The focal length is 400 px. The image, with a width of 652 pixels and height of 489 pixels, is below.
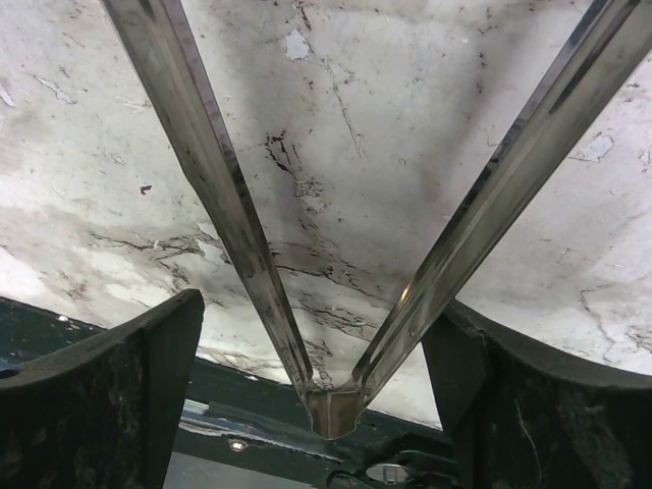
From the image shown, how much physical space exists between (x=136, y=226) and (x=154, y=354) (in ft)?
0.171

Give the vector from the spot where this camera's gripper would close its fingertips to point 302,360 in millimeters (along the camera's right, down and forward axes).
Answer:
(-4, 30, 20)

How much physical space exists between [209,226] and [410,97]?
0.252 feet

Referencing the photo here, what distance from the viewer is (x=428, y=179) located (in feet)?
0.380

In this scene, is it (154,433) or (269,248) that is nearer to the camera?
(154,433)

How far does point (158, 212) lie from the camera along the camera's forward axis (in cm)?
13.3

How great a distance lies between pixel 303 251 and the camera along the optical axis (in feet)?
0.458

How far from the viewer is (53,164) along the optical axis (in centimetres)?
12.3

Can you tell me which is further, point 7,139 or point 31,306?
point 31,306

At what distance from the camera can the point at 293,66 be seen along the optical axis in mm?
98

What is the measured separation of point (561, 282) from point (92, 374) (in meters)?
0.143

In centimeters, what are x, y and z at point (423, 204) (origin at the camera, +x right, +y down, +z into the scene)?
(2.9, -1.3, 12.2)

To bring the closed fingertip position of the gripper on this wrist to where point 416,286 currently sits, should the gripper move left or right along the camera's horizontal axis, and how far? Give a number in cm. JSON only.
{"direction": "right", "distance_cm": 3.7}

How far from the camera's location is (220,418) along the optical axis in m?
0.235

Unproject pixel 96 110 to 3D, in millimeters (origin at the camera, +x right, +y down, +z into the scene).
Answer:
(-64, -38, 110)

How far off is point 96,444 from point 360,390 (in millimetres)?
117

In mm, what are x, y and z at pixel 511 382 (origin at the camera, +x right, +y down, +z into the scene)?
(36, 27, 78)

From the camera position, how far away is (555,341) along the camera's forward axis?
6.37 inches

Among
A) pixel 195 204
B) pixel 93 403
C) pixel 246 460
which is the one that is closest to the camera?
pixel 93 403

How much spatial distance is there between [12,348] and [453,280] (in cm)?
22.1

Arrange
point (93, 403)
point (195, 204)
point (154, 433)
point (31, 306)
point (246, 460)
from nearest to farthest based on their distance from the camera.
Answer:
point (93, 403) < point (154, 433) < point (195, 204) < point (31, 306) < point (246, 460)

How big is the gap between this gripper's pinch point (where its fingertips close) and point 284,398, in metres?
0.093

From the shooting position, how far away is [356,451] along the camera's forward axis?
0.246 meters

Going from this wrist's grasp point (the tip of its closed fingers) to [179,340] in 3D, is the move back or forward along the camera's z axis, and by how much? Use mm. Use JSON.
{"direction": "back", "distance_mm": 24}

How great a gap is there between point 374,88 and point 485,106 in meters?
0.028

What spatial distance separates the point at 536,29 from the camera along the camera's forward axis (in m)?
0.088

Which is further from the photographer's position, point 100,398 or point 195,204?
point 195,204
